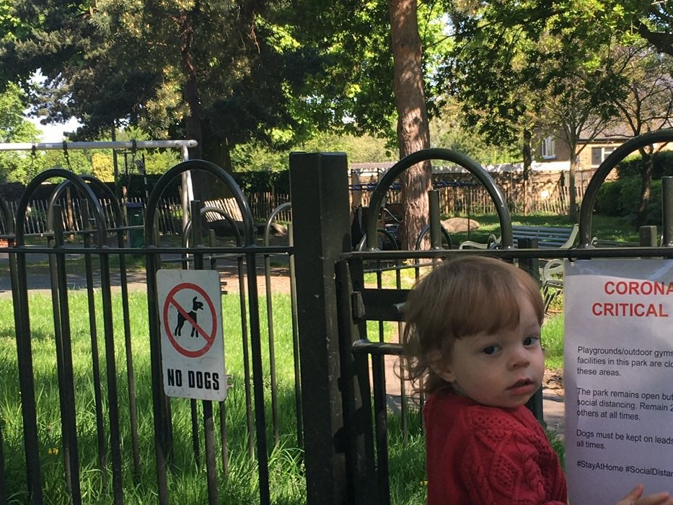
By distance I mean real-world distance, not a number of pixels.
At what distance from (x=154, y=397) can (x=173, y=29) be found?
16258 mm

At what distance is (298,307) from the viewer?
128 inches

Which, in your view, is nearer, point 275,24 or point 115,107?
point 275,24

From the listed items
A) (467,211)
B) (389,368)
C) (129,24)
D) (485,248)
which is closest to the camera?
(485,248)

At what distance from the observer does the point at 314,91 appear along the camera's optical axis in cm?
3050

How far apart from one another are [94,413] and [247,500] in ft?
5.82

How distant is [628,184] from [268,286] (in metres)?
31.5

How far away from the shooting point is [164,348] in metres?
3.72

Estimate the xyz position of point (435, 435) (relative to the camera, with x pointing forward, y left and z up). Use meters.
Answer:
(2.54, -0.21, -0.40)

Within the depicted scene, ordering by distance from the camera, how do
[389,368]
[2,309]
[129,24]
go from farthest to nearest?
1. [129,24]
2. [2,309]
3. [389,368]

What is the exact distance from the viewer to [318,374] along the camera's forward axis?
3.20 meters

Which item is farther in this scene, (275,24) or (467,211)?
(467,211)

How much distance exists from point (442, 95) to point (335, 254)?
22.5 m

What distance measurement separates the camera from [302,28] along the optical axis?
21.4 meters

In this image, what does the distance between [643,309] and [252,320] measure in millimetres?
2313

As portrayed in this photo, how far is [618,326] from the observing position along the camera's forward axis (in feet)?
8.57

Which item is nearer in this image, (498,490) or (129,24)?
(498,490)

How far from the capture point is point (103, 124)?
36542 mm

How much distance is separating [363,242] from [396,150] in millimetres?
24825

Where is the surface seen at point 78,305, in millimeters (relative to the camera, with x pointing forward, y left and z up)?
(15776, 3384, -710)

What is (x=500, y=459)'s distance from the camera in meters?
2.36

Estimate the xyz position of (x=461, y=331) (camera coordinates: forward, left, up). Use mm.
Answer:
(2427, -257, -163)

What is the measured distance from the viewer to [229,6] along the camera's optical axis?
17847 millimetres
